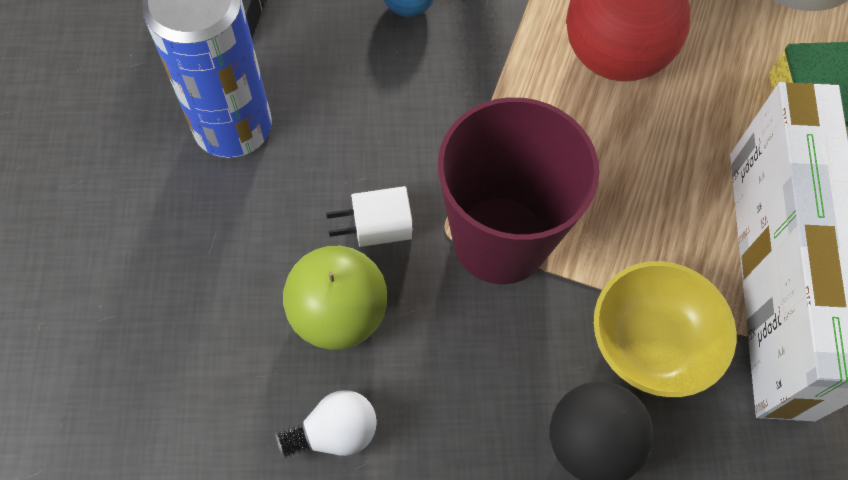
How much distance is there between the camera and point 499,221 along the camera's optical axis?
57.6 centimetres

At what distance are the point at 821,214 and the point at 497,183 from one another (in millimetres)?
189

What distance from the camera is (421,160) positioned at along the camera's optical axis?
23.61 inches

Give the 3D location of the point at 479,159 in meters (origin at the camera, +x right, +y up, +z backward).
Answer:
(0.033, 0.048, -0.540)

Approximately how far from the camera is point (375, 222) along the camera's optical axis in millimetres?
552

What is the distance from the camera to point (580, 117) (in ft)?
2.014

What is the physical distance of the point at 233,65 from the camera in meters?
0.510

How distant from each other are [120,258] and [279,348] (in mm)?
119

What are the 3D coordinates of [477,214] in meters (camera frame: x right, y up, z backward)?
(0.034, 0.016, -0.578)

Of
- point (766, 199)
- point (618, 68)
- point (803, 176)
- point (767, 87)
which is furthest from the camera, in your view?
point (767, 87)

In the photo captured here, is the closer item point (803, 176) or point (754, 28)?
point (803, 176)

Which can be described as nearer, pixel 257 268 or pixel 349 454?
pixel 349 454

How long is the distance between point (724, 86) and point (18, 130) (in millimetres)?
484

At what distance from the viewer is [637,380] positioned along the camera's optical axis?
524mm

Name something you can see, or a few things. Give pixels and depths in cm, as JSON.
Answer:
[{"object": "cup", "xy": [514, 185], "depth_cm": 56.9}, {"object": "bowl", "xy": [665, 329], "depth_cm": 54.9}]

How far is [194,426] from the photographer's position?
0.525m

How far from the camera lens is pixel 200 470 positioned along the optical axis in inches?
20.26

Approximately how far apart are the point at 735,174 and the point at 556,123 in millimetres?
157
